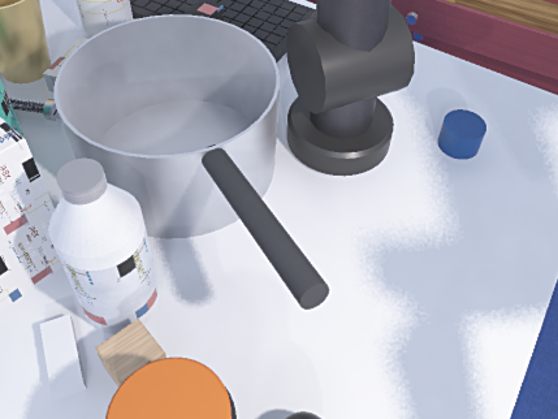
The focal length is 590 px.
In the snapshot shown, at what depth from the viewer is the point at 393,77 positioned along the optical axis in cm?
54.7

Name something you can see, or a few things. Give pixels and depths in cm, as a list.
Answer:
- cup (9,24): 62.9 cm
- block (129,351): 46.1 cm
- cylinder (462,134): 62.0 cm

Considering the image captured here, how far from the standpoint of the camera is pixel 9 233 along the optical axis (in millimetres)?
476

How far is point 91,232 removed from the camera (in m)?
0.414

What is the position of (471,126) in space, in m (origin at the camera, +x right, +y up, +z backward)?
(0.208, 0.090, -0.627)

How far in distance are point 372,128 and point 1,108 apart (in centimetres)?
37.0

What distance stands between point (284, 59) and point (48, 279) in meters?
0.383

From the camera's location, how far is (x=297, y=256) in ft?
1.286

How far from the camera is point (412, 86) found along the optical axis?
71.5cm

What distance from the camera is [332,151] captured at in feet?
1.956

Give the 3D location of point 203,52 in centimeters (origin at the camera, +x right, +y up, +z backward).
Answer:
(-8.0, 16.9, -63.0)

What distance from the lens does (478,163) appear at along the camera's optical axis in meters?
0.638

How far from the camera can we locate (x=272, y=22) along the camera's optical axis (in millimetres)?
761
